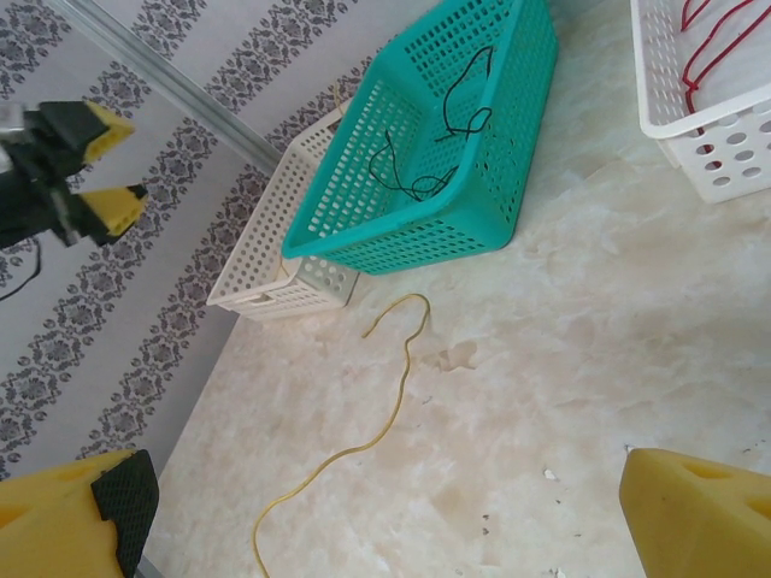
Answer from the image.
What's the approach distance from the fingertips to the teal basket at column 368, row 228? Approximately 31.0 centimeters.
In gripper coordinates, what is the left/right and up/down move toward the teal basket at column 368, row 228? It's 1.4 centimeters to the left and 5.0 centimeters down.
